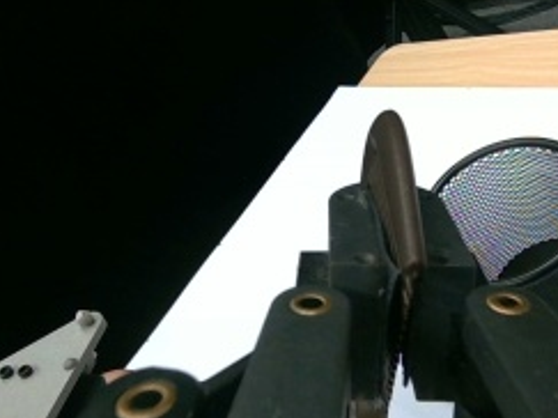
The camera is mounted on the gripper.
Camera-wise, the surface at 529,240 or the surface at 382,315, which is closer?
The surface at 382,315 sits closer.
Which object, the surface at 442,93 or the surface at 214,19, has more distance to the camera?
That's the surface at 214,19.
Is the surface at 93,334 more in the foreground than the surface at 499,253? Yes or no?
yes
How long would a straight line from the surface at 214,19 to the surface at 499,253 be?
114.1 centimeters or so.
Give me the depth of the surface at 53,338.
I'd say 18.7 centimeters.
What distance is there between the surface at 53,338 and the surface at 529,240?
That's roughly 26.5 centimeters.
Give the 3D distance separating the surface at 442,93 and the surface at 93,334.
Looks like 40.0 centimeters.
